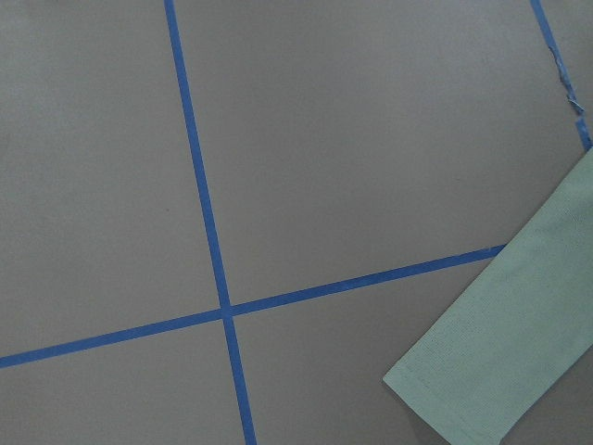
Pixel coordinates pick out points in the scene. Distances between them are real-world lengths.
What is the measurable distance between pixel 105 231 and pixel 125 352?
12.2 centimetres

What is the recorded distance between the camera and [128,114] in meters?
0.46

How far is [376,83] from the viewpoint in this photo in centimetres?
46.2

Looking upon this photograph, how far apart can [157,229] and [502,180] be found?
356mm

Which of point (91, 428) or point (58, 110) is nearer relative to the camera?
point (91, 428)

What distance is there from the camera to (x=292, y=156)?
449mm

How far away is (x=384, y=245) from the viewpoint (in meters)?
0.43

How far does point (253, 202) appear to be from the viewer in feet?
1.45

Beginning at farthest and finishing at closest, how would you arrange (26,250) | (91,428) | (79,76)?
(79,76)
(26,250)
(91,428)

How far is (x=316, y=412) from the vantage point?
40.4 cm

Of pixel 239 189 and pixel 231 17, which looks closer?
pixel 239 189

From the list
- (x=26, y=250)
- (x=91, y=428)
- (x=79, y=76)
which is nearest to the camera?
(x=91, y=428)

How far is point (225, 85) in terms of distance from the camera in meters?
0.46

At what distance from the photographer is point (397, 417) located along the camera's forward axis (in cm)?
40.3

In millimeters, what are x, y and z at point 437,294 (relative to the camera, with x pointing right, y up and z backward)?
(138, -68, -423)

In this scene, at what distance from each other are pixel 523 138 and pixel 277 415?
1.228ft

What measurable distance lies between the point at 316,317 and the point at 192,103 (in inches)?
10.19

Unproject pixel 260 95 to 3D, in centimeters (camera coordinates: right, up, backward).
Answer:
(-3.9, 13.9, -46.1)

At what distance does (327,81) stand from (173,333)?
0.30 metres

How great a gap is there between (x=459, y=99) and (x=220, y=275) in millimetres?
311

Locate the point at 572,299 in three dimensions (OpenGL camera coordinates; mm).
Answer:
(269, -73, -419)

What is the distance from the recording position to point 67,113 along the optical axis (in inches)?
18.08

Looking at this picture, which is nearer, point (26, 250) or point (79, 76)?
point (26, 250)
